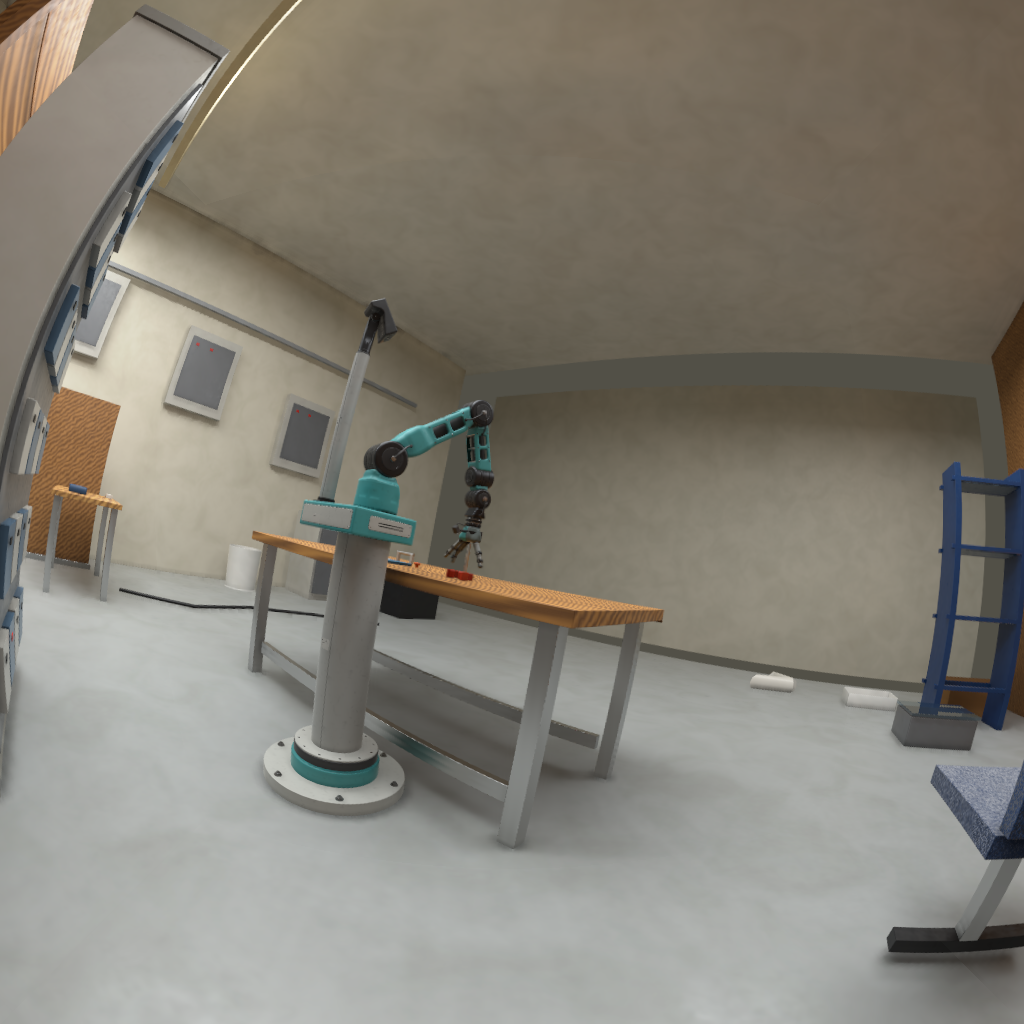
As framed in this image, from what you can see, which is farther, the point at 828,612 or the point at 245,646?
the point at 828,612

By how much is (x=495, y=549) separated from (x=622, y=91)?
7.024 metres

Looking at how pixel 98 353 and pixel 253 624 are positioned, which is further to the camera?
pixel 98 353

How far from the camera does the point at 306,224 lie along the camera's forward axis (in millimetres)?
3961

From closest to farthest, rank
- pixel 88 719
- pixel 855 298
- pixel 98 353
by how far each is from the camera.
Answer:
pixel 88 719, pixel 98 353, pixel 855 298

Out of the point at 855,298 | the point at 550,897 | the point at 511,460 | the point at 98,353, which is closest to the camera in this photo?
the point at 550,897

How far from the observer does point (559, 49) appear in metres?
1.824

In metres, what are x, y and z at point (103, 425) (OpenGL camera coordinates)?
(-3.630, 0.769, -2.829)

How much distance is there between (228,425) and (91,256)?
4.285 metres

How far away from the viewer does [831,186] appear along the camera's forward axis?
226.9 centimetres

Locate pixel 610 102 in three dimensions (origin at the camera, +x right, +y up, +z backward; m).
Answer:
(0.690, 2.867, -2.211)

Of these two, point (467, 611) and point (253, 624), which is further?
point (467, 611)

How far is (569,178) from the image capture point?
3080 millimetres

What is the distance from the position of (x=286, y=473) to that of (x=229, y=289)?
2388 millimetres

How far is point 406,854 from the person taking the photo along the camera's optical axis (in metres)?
0.937

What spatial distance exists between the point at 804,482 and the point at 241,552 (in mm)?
7035

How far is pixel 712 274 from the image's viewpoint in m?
3.900

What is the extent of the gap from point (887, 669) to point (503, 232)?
693.6cm

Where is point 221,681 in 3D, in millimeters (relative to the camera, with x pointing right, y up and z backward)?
(-1381, -806, -1749)

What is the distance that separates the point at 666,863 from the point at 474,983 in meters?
0.730

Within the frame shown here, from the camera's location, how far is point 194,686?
62.14 inches

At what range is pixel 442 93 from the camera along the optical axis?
229.8 centimetres

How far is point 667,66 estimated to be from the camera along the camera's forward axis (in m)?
1.785
